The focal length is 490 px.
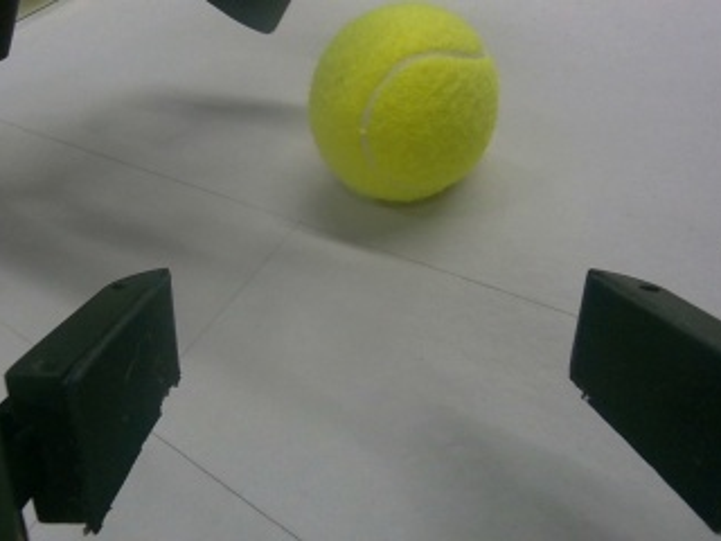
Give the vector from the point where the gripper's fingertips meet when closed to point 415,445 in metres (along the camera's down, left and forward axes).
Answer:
(0.040, -0.013, 0.019)

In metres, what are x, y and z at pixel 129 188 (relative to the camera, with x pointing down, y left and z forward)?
(-0.039, 0.109, 0.224)

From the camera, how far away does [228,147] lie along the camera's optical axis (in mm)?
236

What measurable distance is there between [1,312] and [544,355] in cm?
19.8

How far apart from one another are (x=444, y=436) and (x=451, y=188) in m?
0.10

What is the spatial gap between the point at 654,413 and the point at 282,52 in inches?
11.23

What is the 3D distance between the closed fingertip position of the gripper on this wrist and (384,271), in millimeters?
61

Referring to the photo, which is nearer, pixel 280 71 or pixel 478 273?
pixel 478 273

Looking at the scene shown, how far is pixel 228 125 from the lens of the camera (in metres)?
0.25

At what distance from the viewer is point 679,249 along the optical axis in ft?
0.54

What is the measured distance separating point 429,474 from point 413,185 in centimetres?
9.2

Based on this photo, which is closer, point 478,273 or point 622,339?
point 622,339

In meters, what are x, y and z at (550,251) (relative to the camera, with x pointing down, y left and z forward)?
(-0.007, -0.064, 0.170)

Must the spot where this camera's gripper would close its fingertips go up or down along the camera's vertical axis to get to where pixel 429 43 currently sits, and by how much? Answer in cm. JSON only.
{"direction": "up", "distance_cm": 7.5}

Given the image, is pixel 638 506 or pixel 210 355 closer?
pixel 638 506

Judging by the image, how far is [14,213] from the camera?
8.81 inches

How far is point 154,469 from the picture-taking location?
13.5 centimetres

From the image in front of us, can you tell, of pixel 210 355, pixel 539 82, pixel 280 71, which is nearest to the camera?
pixel 210 355

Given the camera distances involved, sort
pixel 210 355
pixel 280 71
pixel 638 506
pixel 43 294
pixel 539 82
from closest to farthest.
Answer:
pixel 638 506
pixel 210 355
pixel 43 294
pixel 539 82
pixel 280 71

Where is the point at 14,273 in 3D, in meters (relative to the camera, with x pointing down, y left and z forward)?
(0.001, 0.145, 0.195)

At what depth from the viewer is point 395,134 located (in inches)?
6.03

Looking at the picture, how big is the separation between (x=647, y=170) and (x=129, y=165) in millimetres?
228

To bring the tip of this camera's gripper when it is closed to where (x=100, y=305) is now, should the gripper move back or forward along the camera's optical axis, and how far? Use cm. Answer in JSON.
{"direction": "back", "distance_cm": 3.3}

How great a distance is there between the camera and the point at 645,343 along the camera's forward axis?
0.230ft

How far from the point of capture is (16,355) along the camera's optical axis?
0.547 feet

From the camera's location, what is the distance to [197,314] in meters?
0.17

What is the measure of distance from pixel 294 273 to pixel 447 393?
0.228ft
